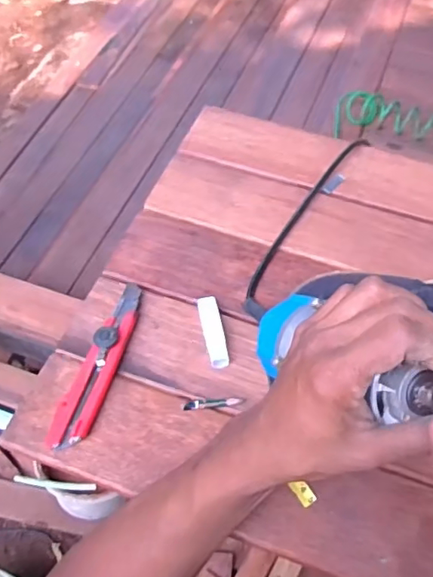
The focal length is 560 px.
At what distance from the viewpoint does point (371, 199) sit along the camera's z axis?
1.998 ft

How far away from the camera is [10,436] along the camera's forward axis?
46.3 cm

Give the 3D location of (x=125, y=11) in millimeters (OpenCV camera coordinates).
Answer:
(-354, -1083, 2263)

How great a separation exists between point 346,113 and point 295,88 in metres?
0.327

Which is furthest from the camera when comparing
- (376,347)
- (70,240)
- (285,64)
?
(285,64)

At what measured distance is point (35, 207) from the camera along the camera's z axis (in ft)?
5.375

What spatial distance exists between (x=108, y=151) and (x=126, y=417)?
1.342 m

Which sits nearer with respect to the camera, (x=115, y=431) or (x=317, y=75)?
(x=115, y=431)

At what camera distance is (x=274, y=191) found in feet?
2.022

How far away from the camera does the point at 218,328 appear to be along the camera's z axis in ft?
1.653

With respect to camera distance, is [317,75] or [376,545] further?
[317,75]

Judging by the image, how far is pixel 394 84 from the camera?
4.412ft

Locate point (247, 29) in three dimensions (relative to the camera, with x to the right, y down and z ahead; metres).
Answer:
(0.104, -0.834, 1.843)

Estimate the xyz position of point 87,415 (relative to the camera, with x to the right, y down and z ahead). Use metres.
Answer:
(-0.107, 0.107, 0.463)

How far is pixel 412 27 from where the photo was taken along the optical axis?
147.4 cm

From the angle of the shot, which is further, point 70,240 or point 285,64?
point 285,64

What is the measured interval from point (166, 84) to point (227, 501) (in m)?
1.668

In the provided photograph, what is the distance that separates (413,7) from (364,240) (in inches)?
47.98

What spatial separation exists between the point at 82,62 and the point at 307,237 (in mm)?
1874

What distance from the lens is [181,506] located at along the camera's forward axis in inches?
13.90

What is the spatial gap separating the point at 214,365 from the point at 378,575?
211 mm

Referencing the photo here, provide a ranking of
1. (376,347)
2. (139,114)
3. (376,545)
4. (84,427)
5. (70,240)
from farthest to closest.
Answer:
1. (139,114)
2. (70,240)
3. (84,427)
4. (376,545)
5. (376,347)

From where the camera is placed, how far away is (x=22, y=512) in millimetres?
1393
